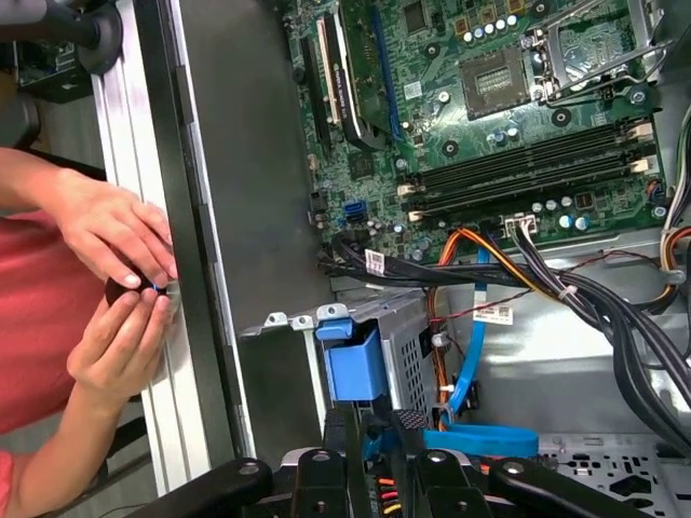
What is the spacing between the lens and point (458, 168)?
310 millimetres

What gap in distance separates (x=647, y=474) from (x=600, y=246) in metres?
0.145

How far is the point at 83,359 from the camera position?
0.429 metres

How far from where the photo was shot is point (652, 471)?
0.263m

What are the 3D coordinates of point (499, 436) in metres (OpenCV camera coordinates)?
(0.065, 0.071, 0.176)

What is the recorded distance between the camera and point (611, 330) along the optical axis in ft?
0.733

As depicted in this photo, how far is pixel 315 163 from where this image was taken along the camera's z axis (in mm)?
368

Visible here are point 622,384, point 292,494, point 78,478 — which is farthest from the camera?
point 78,478

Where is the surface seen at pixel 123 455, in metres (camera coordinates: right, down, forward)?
(-0.722, 0.634, 1.397)

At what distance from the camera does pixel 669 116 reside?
266mm

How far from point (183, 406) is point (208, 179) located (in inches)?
13.89

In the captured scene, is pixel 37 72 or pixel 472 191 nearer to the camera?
pixel 472 191

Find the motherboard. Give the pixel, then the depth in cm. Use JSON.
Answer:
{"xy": [507, 120], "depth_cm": 30.0}

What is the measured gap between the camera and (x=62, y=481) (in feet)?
1.749

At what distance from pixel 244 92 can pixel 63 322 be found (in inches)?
22.42

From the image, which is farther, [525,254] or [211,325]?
[525,254]

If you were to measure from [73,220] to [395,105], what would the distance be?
364 millimetres

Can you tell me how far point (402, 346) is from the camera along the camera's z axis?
23.2 cm
